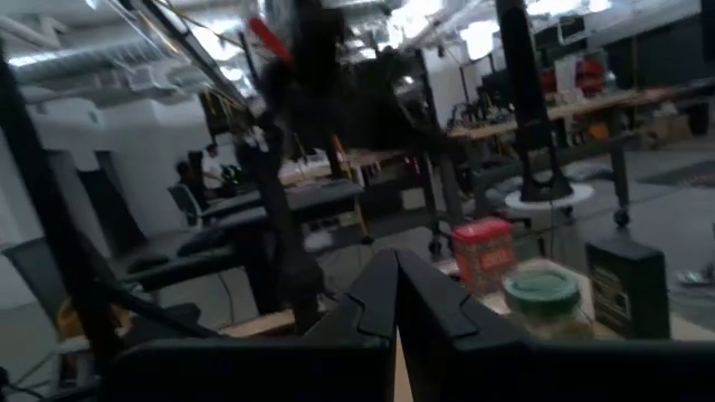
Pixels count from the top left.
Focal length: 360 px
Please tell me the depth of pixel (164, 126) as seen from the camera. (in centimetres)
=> 510.2
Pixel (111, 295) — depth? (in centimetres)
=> 66.2
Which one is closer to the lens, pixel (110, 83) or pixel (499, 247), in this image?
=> pixel (499, 247)
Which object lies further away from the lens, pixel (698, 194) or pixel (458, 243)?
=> pixel (698, 194)
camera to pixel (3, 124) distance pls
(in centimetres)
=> 57.9
